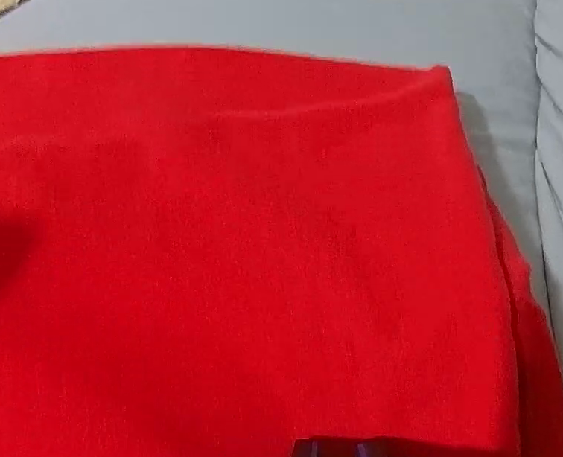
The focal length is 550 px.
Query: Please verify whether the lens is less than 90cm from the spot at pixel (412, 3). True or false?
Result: True.
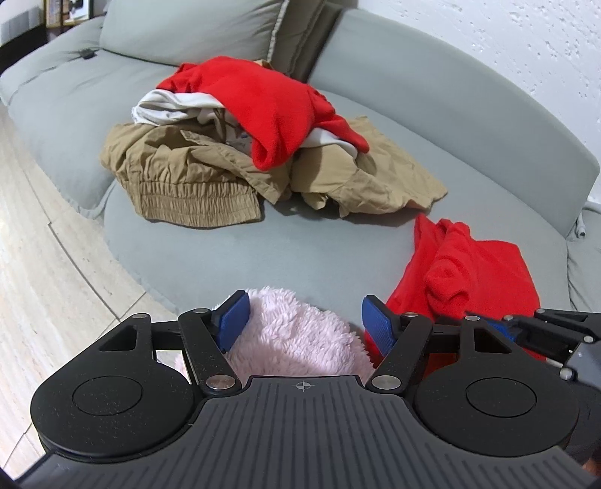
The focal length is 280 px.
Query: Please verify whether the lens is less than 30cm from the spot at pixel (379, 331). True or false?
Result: True.
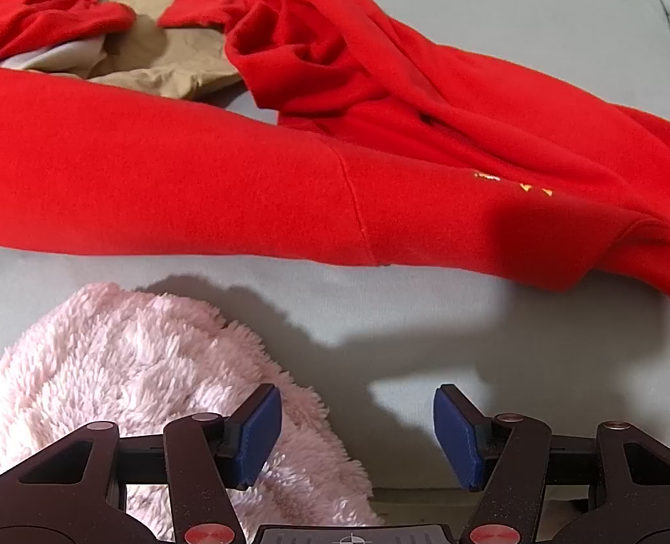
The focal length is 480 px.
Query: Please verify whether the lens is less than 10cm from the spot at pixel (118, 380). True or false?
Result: False.
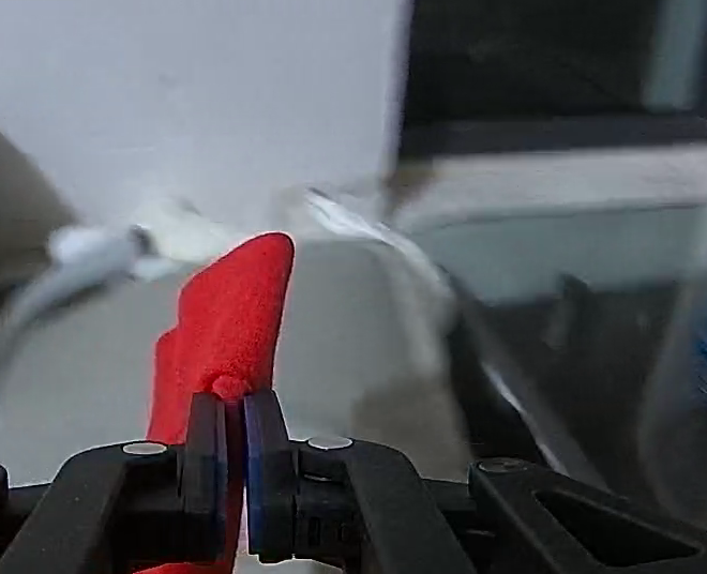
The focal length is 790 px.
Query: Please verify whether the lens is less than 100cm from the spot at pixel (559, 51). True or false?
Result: True.
